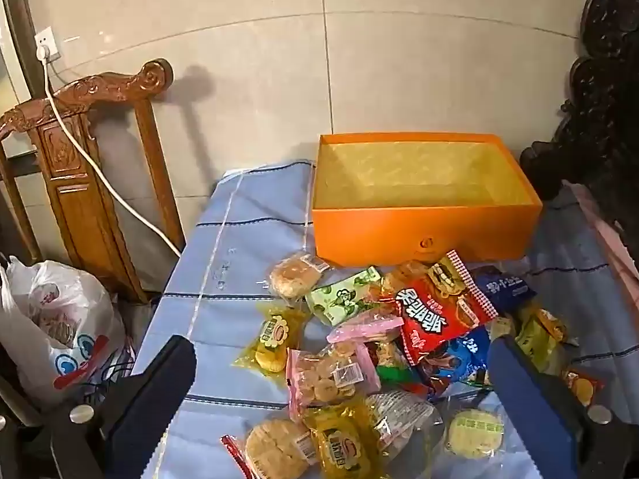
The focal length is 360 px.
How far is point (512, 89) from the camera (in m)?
0.590
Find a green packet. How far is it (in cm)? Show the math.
Pixel: (340, 299)
Opposite edges: (313, 311), (382, 285)
Apparent size = sqrt((382 - 313)**2 + (311 - 285)**2) = 74 px
True size ~ 10.4 cm
Distance = focal length * true size / apparent size = 360 * 10.4 / 74 = 50.6 cm
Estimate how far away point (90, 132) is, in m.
0.572
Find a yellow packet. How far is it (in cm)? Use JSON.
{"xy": [346, 449], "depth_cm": 31.1}
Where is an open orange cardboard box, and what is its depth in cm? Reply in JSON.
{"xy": [424, 230], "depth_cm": 48.8}
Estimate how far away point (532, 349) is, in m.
0.382
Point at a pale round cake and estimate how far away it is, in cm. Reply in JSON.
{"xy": [476, 432], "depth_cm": 32.0}
